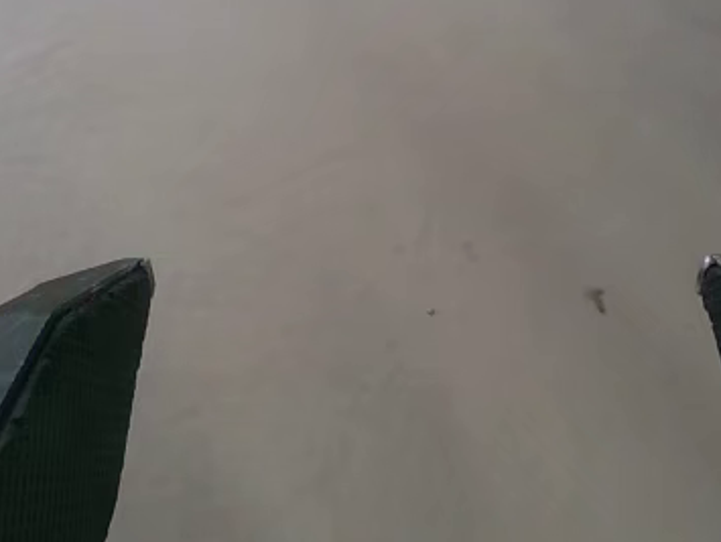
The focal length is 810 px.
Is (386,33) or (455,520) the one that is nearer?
(455,520)

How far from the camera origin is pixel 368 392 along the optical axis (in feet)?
0.576

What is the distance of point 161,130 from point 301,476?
10.4cm

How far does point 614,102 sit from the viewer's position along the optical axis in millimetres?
283

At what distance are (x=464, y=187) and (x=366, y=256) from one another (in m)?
0.045

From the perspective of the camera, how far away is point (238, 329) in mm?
176

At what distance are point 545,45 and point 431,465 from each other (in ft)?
0.612

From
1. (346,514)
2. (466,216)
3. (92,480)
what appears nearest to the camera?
(92,480)

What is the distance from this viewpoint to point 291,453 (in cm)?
16.0

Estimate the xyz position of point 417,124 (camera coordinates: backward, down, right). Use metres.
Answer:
(-0.243, -0.045, 0.017)

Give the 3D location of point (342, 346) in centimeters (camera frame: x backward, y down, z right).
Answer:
(-18.2, 1.7, -0.4)

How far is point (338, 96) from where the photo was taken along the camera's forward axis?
0.242 metres

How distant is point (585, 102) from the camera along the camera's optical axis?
10.93 inches

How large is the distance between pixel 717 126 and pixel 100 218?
0.737 feet

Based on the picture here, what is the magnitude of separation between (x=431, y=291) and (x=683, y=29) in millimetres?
216

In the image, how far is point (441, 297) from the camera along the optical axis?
0.657ft

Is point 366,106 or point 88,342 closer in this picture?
point 88,342

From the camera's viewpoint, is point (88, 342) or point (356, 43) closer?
point (88, 342)

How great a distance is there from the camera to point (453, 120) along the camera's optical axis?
0.816 ft

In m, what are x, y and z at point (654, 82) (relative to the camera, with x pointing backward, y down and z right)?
(-0.303, -0.072, 0.112)

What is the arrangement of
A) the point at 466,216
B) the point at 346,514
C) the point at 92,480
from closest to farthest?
the point at 92,480 → the point at 346,514 → the point at 466,216

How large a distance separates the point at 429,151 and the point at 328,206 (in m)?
0.043

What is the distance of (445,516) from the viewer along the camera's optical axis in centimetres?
16.1
